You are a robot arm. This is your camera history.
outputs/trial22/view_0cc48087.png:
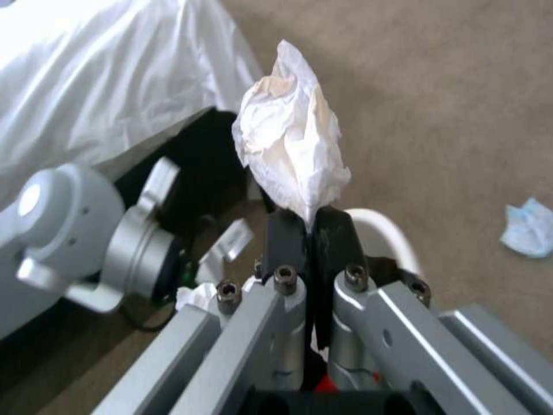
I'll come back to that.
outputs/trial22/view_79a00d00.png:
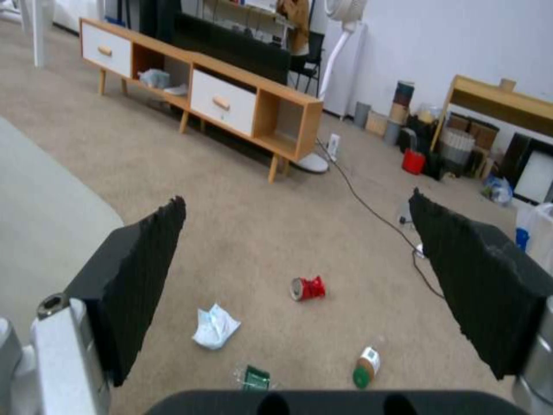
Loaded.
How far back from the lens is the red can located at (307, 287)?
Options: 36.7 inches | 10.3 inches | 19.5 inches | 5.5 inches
36.7 inches

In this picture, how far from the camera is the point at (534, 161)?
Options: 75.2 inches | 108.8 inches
108.8 inches

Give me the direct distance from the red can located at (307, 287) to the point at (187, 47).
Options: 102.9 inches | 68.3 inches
68.3 inches

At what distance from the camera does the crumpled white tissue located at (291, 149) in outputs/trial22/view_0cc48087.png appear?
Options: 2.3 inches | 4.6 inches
4.6 inches

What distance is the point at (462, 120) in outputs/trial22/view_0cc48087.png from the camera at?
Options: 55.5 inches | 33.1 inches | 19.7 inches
33.1 inches

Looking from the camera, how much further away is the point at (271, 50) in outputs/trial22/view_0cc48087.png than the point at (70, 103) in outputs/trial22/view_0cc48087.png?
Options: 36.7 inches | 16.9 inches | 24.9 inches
36.7 inches

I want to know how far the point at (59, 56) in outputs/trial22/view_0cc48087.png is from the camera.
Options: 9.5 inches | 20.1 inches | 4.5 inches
20.1 inches

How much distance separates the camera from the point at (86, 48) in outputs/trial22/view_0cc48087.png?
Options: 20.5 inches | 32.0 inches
20.5 inches

